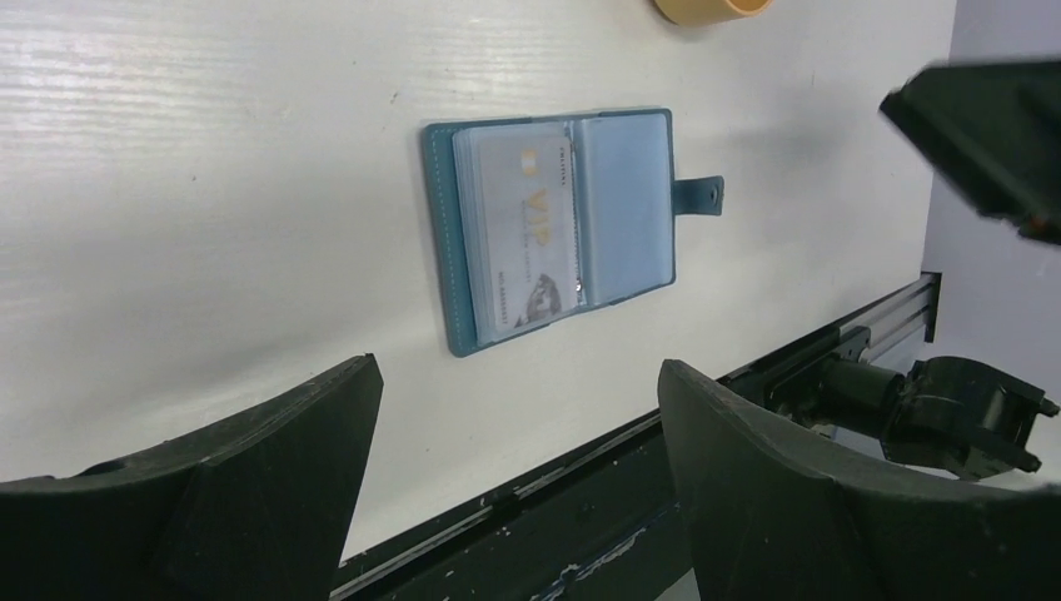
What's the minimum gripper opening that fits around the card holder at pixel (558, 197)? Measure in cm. 10.1 cm.
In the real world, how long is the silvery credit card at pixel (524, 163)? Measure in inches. 3.5 in.
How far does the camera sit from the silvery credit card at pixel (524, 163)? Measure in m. 0.247 m.
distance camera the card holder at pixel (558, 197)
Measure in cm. 26.3 cm.
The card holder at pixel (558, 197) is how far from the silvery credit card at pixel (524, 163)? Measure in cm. 2.6 cm.
